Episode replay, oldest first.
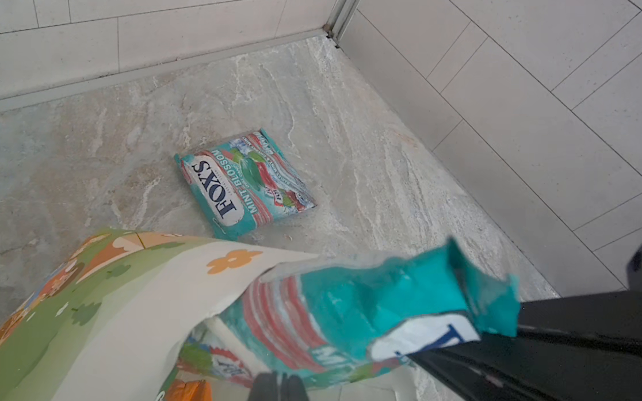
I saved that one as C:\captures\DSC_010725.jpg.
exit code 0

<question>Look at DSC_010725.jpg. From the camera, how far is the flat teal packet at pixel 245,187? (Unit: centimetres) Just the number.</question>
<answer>46.4</answer>
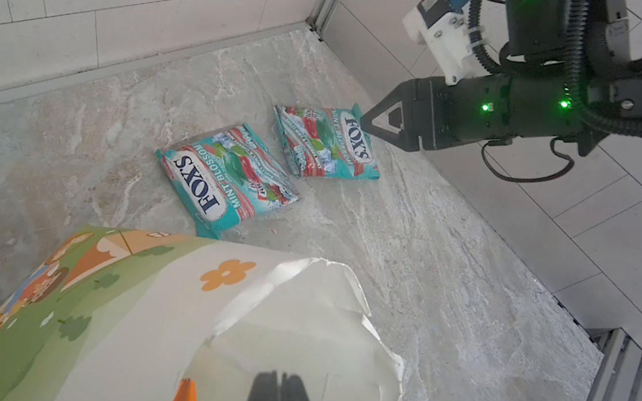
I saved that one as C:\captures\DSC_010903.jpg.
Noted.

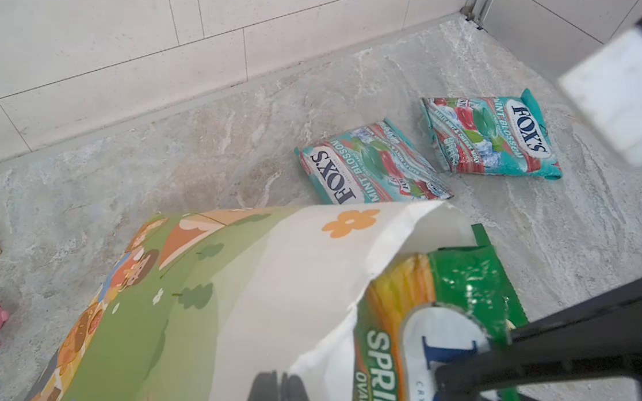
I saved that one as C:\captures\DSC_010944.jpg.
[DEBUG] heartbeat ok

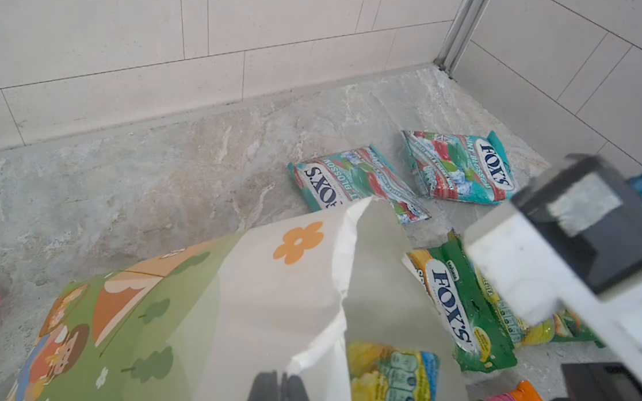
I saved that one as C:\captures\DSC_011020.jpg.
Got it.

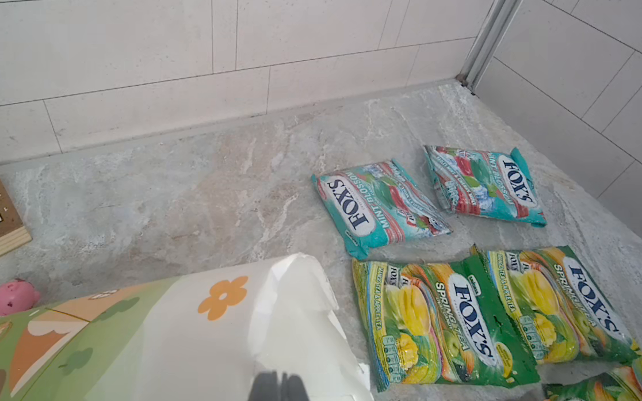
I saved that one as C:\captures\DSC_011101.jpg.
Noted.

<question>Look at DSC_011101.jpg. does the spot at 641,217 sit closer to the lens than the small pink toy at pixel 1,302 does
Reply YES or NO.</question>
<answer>NO.</answer>
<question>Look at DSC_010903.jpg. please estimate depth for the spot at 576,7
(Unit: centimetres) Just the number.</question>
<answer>29.5</answer>
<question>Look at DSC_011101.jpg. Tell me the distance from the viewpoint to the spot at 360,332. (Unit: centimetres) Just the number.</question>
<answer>43.9</answer>
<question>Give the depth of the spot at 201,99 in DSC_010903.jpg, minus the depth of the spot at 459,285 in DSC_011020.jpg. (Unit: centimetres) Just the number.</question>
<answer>8.3</answer>
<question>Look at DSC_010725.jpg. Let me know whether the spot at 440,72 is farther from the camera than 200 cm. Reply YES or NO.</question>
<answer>NO.</answer>
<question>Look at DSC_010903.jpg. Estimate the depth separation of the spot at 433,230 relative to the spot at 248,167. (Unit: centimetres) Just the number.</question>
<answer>12.0</answer>
